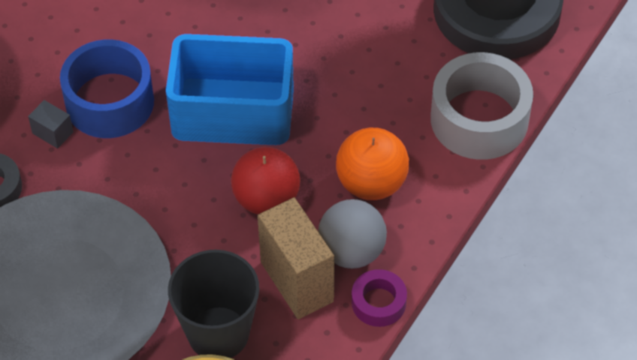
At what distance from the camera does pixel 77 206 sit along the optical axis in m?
1.679

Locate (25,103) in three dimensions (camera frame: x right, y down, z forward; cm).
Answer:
(-30.7, -8.0, 177.0)

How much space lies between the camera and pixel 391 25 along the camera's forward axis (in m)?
1.828

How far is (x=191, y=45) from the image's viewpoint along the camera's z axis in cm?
173.7

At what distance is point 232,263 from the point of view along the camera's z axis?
1573 millimetres

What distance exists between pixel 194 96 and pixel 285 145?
0.114 m

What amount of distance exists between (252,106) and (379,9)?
0.233 m

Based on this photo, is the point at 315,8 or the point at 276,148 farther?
the point at 315,8

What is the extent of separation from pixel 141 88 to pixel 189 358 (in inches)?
12.19

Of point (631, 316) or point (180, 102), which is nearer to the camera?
point (180, 102)

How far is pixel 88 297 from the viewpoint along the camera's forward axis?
1634 mm

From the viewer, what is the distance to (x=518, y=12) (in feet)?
5.847

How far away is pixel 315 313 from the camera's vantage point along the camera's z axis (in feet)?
5.338

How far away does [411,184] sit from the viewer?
5.613ft

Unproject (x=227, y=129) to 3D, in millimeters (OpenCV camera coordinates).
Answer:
(-92, -52, 1721)

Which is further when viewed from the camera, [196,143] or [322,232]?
[196,143]

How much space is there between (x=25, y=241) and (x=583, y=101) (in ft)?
4.664
